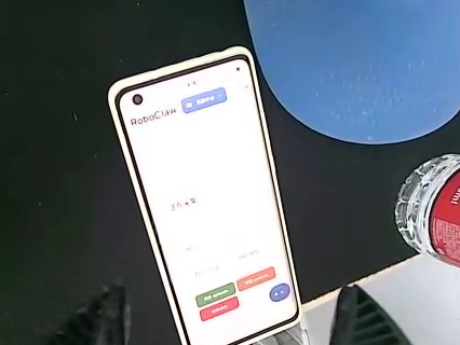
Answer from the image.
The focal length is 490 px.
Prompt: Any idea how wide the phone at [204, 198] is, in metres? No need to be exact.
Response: Approximately 0.08 m.

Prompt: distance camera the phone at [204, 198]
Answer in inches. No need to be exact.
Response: 10 in, roughly.

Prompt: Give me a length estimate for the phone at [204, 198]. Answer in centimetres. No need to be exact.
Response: 16 cm end to end.

